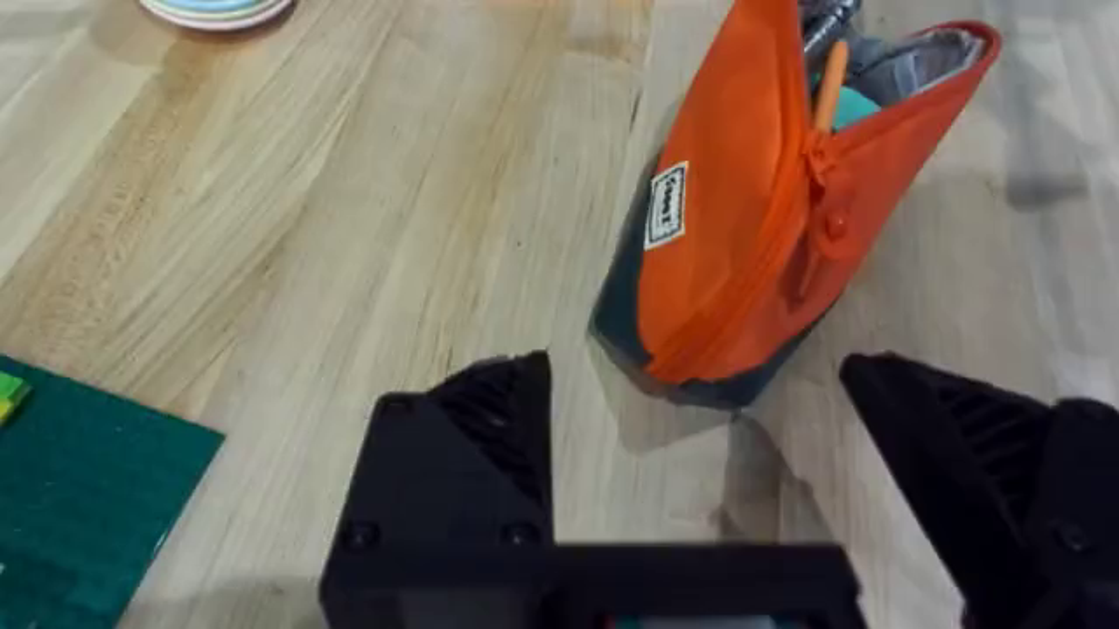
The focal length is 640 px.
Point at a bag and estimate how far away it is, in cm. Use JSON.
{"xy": [775, 193], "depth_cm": 21.4}
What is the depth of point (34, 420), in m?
0.224
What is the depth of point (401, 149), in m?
0.306
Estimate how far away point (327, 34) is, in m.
0.330
